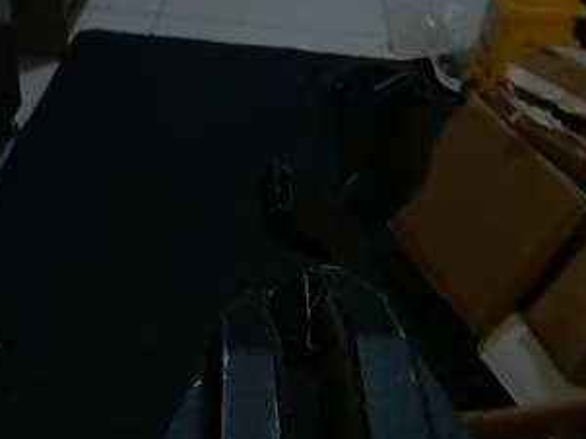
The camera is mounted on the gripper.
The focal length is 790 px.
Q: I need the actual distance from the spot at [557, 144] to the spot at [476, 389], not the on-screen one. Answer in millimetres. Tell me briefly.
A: Approximately 343 millimeters.
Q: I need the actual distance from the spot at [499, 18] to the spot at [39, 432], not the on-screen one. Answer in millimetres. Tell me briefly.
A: Approximately 1034 millimeters.
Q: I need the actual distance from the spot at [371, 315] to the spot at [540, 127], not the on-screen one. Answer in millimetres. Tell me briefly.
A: Approximately 989 millimeters.
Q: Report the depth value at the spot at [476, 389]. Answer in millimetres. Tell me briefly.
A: It's about 1098 millimeters away.
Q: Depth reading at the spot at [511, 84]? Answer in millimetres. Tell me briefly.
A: The depth is 1073 millimeters.
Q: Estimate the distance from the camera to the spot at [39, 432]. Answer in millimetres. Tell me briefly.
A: The depth is 975 millimeters.
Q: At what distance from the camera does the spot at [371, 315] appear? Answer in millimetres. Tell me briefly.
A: I'd say 90 millimeters.
